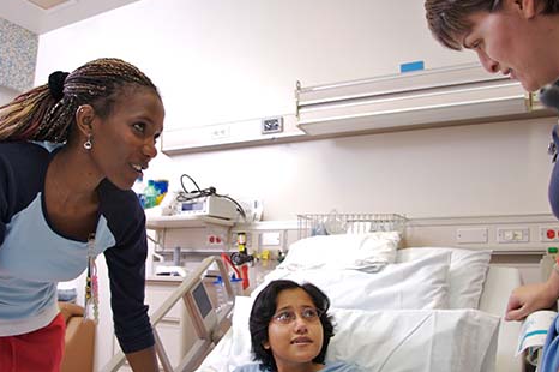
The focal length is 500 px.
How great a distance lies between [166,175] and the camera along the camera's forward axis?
3539mm

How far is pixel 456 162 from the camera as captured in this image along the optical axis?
8.71 feet

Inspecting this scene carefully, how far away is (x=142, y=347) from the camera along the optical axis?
136cm

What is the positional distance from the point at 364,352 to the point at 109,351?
87.0 inches

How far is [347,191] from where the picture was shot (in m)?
2.90

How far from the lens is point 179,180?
3462mm

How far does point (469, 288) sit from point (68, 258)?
1618 mm

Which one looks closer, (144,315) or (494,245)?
(144,315)

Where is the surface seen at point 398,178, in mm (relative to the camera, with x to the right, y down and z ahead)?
(648, -42, 2771)

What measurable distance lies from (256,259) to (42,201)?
1900mm

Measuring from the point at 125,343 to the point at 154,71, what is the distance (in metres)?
2.79

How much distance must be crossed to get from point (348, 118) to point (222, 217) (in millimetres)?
943

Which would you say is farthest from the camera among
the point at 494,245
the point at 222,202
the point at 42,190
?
the point at 222,202

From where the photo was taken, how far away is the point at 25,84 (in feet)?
14.2

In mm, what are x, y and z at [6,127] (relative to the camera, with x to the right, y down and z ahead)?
(-702, -150, 1261)

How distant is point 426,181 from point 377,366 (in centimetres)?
124

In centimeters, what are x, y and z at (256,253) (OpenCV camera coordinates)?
(-14, 41, 304)

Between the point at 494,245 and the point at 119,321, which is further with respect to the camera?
the point at 494,245

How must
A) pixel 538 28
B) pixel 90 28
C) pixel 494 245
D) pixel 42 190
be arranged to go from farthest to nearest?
pixel 90 28 > pixel 494 245 > pixel 42 190 > pixel 538 28

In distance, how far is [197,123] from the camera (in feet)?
11.5

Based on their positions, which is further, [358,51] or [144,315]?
[358,51]

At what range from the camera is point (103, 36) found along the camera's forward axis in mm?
4109

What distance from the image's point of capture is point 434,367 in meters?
1.66
